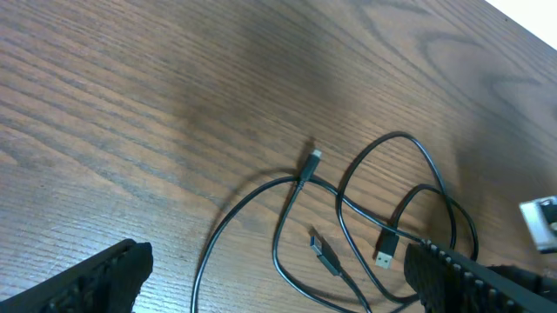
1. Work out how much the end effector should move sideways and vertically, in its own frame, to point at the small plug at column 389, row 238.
Move 0.108 m right and 0.122 m down.
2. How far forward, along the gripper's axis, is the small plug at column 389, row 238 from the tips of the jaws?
The small plug at column 389, row 238 is 0.143 m ahead.
